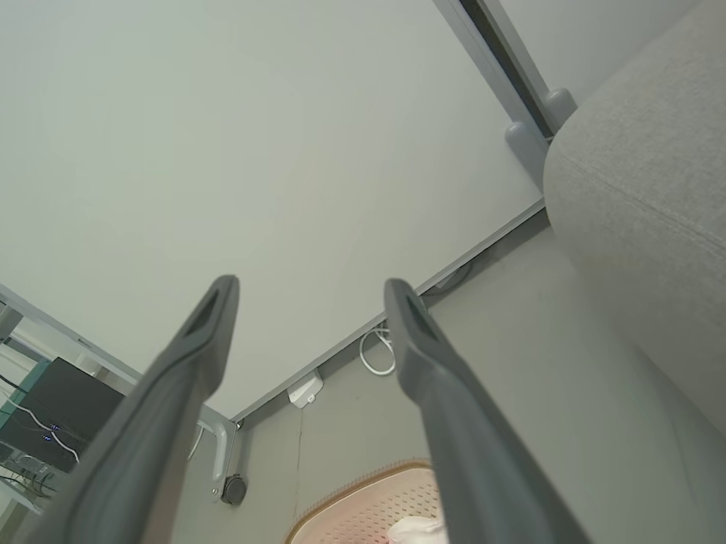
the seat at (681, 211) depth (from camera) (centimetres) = 25
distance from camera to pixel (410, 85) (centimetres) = 61
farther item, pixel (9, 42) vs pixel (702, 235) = pixel (9, 42)
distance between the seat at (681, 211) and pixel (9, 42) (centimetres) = 84
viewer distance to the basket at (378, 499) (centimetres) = 51
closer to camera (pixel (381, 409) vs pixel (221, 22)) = pixel (221, 22)
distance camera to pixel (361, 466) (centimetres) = 71
